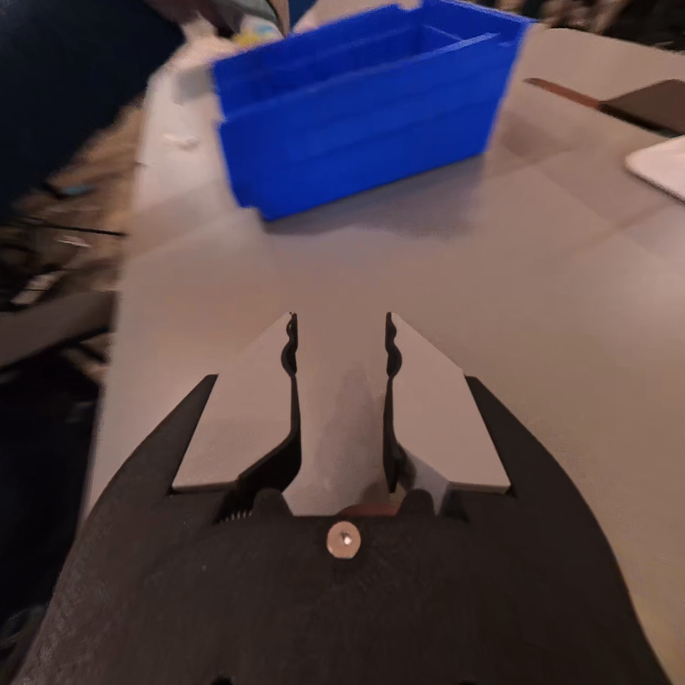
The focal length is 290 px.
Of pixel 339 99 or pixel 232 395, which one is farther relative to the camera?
pixel 339 99

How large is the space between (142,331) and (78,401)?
34.4cm

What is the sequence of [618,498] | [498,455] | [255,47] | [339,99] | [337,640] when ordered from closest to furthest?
[337,640]
[498,455]
[618,498]
[339,99]
[255,47]

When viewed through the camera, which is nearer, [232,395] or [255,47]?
[232,395]

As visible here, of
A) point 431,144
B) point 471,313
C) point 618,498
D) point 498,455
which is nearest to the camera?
point 498,455

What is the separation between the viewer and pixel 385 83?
24.2 centimetres

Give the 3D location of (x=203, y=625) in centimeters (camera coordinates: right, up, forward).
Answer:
(-2.0, -4.0, 4.0)

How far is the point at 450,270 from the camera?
24.4 cm

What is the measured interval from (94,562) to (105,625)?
0.014 m

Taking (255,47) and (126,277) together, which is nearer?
(126,277)

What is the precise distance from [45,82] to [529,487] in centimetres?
46.3

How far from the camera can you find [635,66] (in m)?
0.382

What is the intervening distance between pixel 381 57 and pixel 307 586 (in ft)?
1.781

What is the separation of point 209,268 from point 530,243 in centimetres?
30.4

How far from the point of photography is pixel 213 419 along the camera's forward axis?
0.077 metres

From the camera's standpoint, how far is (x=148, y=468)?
2.54 inches

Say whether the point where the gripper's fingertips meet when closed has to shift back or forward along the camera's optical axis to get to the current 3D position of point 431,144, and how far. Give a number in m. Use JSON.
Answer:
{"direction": "forward", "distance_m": 0.147}

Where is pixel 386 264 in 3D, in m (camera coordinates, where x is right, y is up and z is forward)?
(0.040, 0.071, 0.260)

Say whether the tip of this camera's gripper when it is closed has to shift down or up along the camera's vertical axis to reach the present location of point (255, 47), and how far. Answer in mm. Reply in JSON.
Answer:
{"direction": "up", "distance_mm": 342}

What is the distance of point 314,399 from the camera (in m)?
0.201

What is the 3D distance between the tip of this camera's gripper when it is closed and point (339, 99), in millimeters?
209

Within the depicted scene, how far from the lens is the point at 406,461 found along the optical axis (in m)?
0.069

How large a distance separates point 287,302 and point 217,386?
0.572ft

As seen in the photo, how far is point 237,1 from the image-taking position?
178 mm

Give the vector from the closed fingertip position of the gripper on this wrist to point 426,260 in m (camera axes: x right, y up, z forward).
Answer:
(0.075, 0.058, 0.101)

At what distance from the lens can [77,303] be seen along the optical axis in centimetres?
41.0

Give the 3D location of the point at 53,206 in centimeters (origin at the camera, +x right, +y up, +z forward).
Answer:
(-225.2, 106.1, 224.1)
